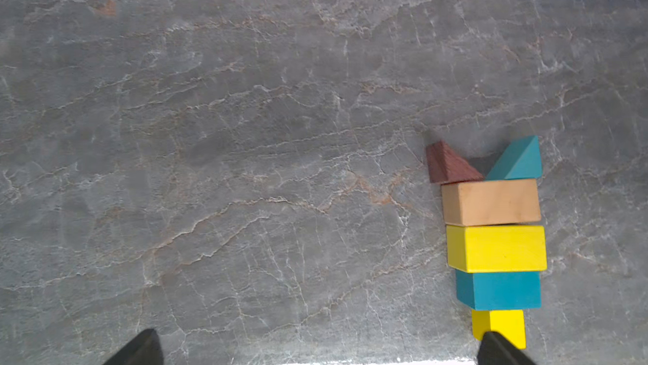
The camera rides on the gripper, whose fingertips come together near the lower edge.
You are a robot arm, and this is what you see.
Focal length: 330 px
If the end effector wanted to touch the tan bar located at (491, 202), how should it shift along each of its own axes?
The TCP reaches the tan bar located at (491, 202) after a tool-frame translation of 124 mm right, 38 mm down and 132 mm forward.
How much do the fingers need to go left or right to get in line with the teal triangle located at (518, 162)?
From here, 146 mm right.
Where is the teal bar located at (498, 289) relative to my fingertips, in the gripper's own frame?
The TCP reaches the teal bar located at (498, 289) after a tool-frame translation of 128 mm right, 88 mm down and 104 mm forward.
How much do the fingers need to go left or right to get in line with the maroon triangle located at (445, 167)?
From here, 93 mm right.
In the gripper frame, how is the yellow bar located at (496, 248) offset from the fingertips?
Move 125 mm right, 63 mm down and 116 mm forward.
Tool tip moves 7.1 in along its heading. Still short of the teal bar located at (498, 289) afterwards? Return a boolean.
False
